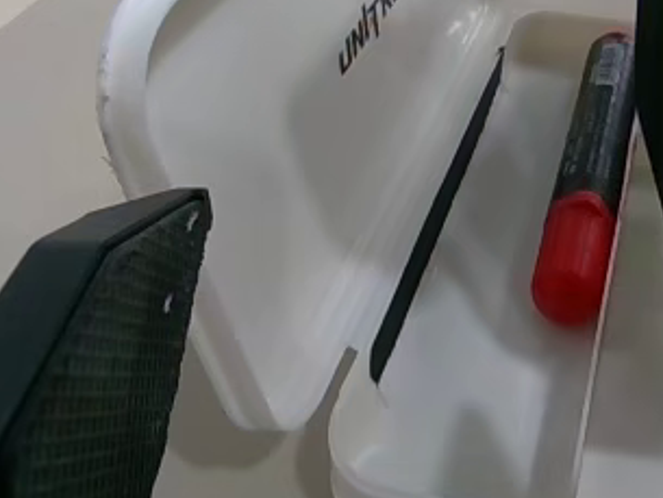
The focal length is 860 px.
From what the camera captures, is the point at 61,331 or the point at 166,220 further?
the point at 166,220

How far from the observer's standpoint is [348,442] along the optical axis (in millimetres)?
173

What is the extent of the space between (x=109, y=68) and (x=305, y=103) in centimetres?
6.5

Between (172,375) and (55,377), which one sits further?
(172,375)

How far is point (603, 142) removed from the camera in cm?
21.6

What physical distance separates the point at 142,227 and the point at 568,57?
0.211 metres

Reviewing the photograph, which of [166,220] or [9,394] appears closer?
[9,394]

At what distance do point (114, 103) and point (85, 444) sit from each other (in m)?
0.051

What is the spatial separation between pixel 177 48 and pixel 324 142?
5.4 centimetres

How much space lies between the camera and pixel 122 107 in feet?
0.366

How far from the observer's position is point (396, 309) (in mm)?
192

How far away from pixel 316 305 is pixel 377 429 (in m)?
0.032

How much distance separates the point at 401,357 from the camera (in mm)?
194

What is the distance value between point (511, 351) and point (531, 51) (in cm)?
12.0

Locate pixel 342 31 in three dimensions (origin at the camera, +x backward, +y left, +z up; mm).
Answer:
(-182, -2, 47)

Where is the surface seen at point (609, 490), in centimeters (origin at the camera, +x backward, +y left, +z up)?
(-16.5, -5.5, -4.7)

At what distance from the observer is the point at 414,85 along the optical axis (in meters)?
0.220

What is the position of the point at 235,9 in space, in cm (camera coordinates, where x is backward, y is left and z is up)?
(-14.4, 1.6, 4.1)

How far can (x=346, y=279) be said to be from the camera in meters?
0.182

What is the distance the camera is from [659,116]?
0.136 m

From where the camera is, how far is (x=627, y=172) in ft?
0.709
